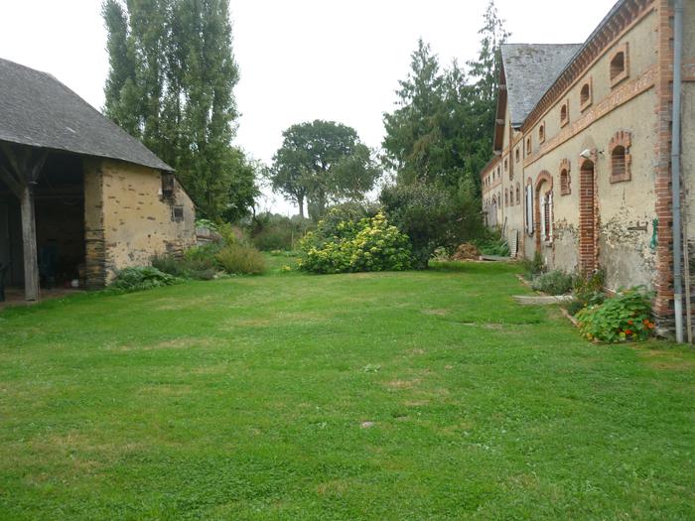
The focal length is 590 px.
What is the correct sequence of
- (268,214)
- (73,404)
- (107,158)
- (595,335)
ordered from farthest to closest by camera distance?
(268,214), (107,158), (595,335), (73,404)

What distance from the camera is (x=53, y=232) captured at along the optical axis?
19.5m

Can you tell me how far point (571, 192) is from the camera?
545 inches

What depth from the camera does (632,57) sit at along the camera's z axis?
9.40 m

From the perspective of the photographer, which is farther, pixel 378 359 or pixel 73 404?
pixel 378 359

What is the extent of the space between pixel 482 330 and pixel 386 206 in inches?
475

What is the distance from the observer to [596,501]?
3.71 m

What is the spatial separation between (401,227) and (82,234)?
1056 cm

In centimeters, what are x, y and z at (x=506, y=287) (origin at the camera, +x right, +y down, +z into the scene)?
(395, 66, 1473)

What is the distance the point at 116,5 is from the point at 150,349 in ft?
79.0

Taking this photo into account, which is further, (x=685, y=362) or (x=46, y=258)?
(x=46, y=258)

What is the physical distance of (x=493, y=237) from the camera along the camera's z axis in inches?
1124

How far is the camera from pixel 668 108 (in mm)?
8227

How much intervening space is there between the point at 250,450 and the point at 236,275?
15934mm

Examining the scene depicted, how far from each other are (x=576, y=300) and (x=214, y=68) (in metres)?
21.3

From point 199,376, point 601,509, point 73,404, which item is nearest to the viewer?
point 601,509

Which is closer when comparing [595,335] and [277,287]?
[595,335]

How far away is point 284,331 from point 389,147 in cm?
3524

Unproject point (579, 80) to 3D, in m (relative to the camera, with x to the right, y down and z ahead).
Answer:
(4.95, -3.84, 12.69)

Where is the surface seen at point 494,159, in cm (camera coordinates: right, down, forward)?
(771, -529, 3105)

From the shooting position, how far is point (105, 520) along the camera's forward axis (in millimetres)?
3551

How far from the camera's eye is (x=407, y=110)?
4319 centimetres

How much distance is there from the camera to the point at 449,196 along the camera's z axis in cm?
2080
